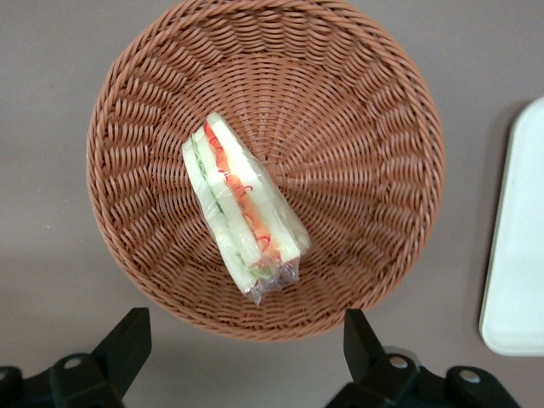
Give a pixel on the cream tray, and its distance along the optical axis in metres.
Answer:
(514,256), 0.339 metres

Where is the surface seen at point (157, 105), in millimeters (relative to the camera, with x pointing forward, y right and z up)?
(292, -104, 91)

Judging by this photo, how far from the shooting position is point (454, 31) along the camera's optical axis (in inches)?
11.56

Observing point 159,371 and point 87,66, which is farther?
point 159,371

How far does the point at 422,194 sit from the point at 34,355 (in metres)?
0.446

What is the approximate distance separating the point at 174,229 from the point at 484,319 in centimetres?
33.5

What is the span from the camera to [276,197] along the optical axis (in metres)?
0.227

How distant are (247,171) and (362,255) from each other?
15.2 cm

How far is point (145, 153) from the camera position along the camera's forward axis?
304 millimetres

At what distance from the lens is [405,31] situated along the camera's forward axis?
29.4cm

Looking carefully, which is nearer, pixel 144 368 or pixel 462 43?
pixel 462 43

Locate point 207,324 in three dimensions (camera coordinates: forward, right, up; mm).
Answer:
(303, -61, -107)

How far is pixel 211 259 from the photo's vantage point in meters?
0.333

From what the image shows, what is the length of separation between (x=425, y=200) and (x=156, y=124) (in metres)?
0.244

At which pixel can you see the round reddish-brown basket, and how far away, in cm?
(365, 127), 29.8 cm

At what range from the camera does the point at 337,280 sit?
321 millimetres

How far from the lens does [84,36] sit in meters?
0.298

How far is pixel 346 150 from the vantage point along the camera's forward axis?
0.300 meters

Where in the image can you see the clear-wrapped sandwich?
(242, 213)

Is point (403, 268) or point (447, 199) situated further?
point (447, 199)
